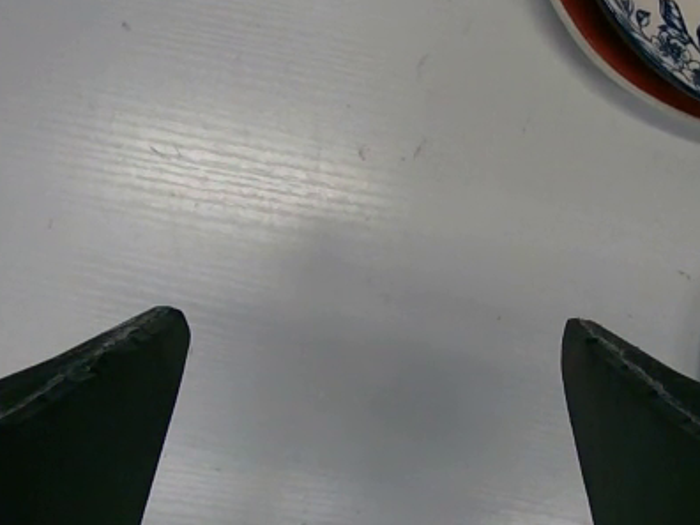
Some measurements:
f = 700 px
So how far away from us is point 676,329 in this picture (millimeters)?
~325 millimeters.
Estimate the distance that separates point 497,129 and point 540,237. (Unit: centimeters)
~5.4 centimeters.
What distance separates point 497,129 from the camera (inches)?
~12.5 inches.
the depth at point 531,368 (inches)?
~12.7 inches.
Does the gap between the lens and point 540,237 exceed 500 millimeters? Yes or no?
No.
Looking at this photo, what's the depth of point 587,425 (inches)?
~5.0 inches.
